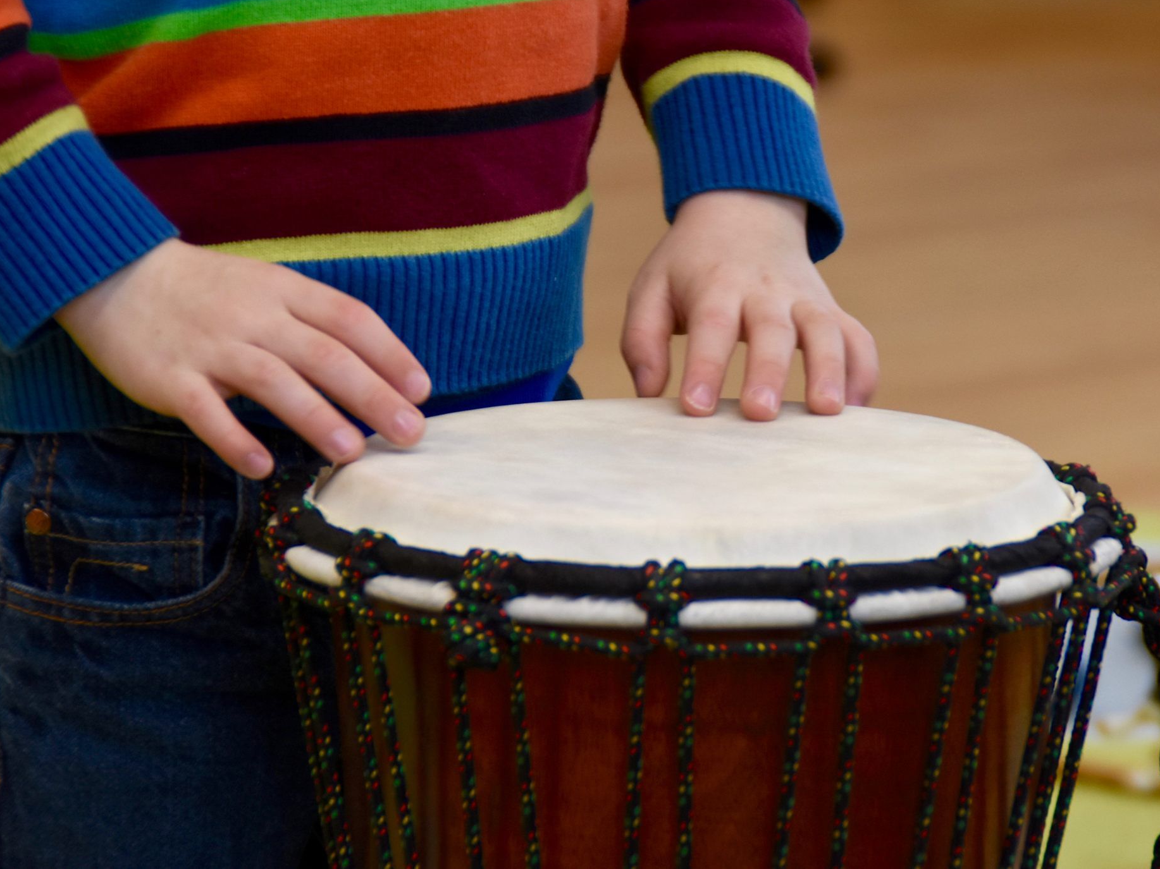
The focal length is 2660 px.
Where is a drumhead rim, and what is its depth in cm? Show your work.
Location: (695, 583)
Edges: (295, 540), (1110, 533)
Size in the image = √((1110 − 295)² + (540 − 533)²) = 815 px
Actual size ≈ 23.3 cm
Depth = focal length × actual size / size in the image = 2660 × 23.3 / 815 = 76.0 cm
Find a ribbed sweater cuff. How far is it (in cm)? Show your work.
Location: (746, 148)
Edges: (659, 99), (840, 213)
Size in the image = √((840 − 659)² + (213 − 99)²) = 214 px
Actual size ≈ 7.6 cm
Depth = focal length × actual size / size in the image = 2660 × 7.6 / 214 = 94.5 cm
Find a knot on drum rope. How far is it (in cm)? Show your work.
Location: (479, 610)
Edges: (466, 667), (490, 550)
Size in the image = √((490 − 466)² + (667 − 550)²) = 119 px
Actual size ≈ 3.4 cm
Depth = focal length × actual size / size in the image = 2660 × 3.4 / 119 = 76.0 cm
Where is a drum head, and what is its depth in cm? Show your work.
Location: (695, 484)
Edges: (318, 484), (1072, 495)
Size in the image = √((1072 − 318)² + (495 − 484)²) = 754 px
Actual size ≈ 22.4 cm
Depth = focal length × actual size / size in the image = 2660 × 22.4 / 754 = 79.0 cm
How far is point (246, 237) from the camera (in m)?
0.89
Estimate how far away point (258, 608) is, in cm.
89.8
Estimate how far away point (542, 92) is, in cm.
92.9
